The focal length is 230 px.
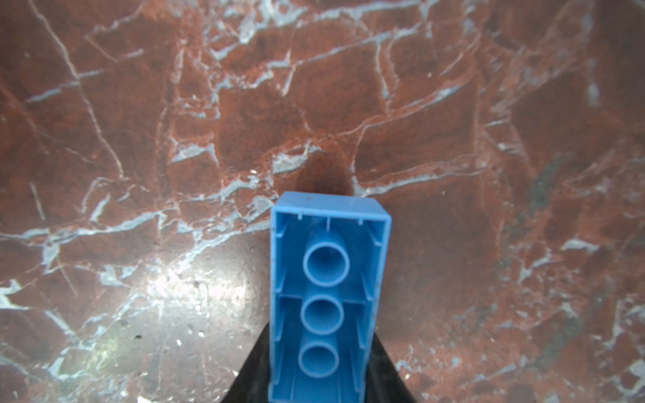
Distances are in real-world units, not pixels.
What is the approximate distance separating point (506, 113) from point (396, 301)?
0.254 ft

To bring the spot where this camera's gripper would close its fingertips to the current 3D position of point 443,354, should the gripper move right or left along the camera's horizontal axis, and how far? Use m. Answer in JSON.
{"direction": "right", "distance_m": 0.059}

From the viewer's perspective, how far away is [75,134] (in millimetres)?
79

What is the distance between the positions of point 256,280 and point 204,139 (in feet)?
0.18

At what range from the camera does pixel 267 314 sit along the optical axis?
96 millimetres

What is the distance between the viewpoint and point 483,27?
0.244ft

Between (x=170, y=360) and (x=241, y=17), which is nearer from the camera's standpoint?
(x=241, y=17)

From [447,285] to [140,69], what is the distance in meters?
0.14

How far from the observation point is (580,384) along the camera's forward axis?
106mm

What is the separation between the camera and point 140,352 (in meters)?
0.10

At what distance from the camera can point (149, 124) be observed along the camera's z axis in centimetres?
7.9

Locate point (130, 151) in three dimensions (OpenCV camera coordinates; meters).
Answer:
(-0.065, -0.017, 0.081)

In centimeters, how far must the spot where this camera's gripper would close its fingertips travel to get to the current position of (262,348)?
2.5

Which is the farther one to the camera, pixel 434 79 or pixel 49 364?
pixel 49 364

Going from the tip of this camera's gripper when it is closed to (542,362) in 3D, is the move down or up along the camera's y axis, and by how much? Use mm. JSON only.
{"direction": "down", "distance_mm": 17}

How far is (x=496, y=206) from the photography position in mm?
87

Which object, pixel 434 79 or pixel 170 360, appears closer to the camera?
pixel 434 79

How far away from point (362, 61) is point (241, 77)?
41 millimetres

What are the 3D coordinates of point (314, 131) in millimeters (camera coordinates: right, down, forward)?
(0, -24, 80)

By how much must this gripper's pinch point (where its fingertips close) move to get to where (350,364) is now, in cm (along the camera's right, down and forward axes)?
(1.4, 0.4, -1.2)

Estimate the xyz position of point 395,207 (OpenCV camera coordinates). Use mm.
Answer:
(31, 2, 87)

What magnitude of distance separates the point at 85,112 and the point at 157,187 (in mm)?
32

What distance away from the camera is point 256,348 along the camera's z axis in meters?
0.08

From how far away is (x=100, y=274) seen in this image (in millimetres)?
91

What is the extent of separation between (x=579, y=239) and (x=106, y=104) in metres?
0.18
